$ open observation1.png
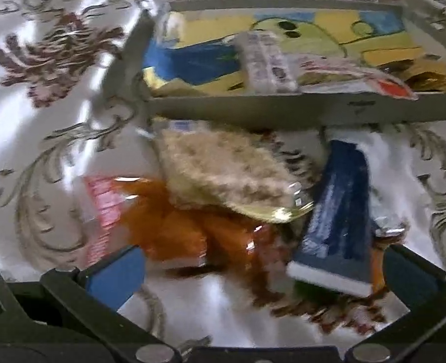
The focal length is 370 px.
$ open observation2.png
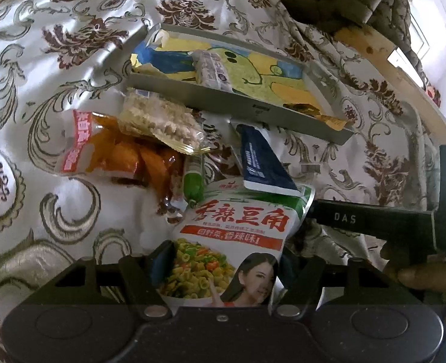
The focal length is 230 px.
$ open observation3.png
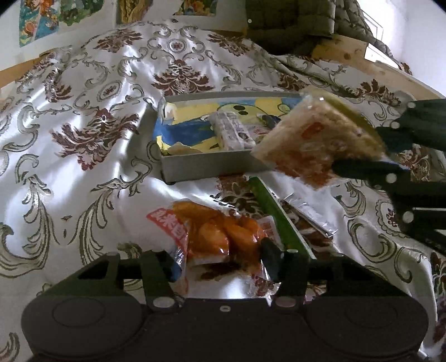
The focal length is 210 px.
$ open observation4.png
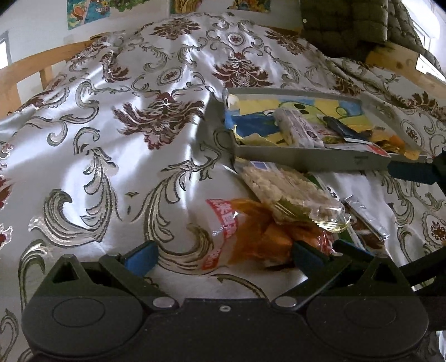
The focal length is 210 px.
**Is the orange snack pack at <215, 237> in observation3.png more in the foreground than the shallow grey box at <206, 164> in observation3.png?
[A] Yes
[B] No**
[A]

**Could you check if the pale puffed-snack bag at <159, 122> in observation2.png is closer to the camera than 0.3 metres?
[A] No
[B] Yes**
[B]

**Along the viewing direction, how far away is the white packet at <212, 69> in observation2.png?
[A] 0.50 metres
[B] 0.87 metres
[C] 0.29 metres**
[C]

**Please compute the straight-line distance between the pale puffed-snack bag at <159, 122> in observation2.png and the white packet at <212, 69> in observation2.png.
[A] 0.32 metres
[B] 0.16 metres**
[B]

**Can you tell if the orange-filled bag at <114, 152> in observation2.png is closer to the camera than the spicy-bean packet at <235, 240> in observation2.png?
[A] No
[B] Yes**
[A]

